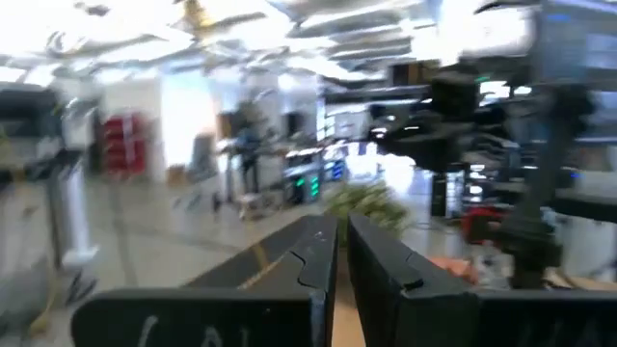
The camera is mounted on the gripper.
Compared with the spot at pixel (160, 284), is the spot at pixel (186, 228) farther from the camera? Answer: Yes
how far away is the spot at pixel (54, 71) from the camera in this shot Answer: 4.08 meters
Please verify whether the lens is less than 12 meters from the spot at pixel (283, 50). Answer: Yes
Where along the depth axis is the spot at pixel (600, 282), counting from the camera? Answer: 0.61 meters
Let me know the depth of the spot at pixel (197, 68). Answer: 4.73 meters
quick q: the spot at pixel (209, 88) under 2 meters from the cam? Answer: No
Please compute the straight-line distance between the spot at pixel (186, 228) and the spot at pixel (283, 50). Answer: 3.05 meters
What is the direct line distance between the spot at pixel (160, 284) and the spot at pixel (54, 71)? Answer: 3.56 meters
